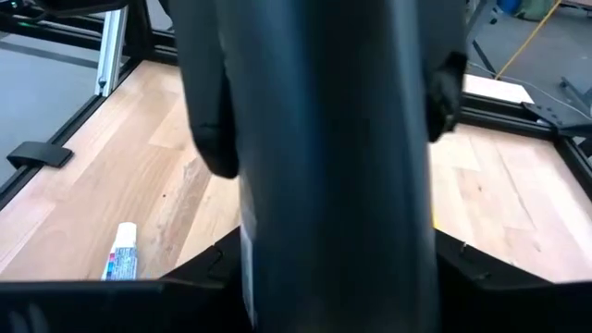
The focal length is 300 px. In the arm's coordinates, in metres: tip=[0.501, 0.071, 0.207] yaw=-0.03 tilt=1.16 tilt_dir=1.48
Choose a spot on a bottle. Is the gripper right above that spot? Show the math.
Bottle: at (122, 256)
Spot straight below the gripper: below the image
Gap right in the image ~ -0.145 m
Gap up in the image ~ 0.070 m
Image right, in the arm's axes = (cos(yaw), sin(yaw)) = (cos(-0.03), sin(-0.03)) = (1.000, -0.030)
Image up, in the arm's axes = (-sin(yaw), cos(yaw)) = (0.030, 1.000)
Move = gap right * image right + gap up * image up = -0.145 * (1.000, -0.030) + 0.070 * (0.030, 1.000) = (-0.143, 0.074) m
New position = tip + move = (0.501, 0.071) + (-0.143, 0.074) = (0.358, 0.145) m
Length of the move = sqrt((-0.143)**2 + 0.074**2) = 0.161 m
Lined up (within 0.02 m)? 0.161 >= 0.02, so no
